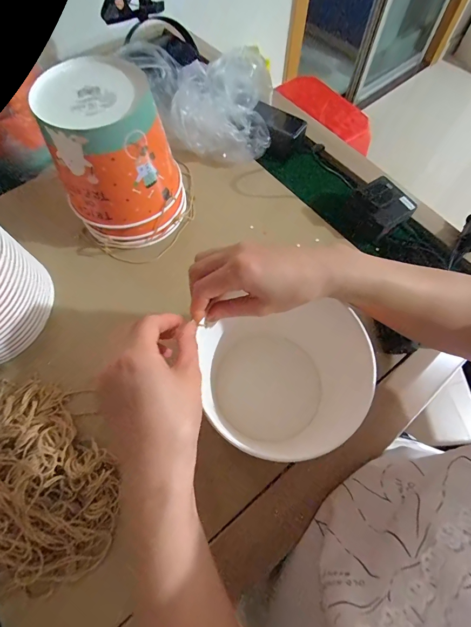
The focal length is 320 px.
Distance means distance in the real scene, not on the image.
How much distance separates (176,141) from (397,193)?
1.186ft

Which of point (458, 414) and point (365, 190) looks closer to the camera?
point (365, 190)

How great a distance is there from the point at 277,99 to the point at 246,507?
66.1 cm

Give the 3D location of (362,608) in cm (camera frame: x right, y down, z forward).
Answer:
(8.8, 20.5, 22.2)

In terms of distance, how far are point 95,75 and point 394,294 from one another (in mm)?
416

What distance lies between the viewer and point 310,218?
1.663 ft

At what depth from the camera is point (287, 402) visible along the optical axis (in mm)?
398

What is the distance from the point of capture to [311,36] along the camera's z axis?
6.030 feet

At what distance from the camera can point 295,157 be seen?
1.782ft

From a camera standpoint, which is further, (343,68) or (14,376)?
(343,68)

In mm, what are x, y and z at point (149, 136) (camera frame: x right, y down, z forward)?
(-101, -210, 378)

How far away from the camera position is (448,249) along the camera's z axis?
1.551 ft

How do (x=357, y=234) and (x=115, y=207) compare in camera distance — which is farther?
(x=357, y=234)

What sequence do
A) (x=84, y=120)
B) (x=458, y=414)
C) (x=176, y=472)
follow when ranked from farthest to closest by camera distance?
(x=458, y=414) > (x=84, y=120) > (x=176, y=472)

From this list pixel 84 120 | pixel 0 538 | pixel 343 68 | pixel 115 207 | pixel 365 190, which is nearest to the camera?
pixel 0 538

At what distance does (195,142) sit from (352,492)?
53.8 centimetres

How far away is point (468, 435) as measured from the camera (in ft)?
3.384

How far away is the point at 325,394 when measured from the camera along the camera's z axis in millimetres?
395

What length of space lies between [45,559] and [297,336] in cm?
35.3

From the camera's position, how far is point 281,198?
522 millimetres

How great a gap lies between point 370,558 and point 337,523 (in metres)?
0.051

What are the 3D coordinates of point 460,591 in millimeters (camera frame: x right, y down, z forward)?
(135, 167, 193)

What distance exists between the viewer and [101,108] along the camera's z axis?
354mm
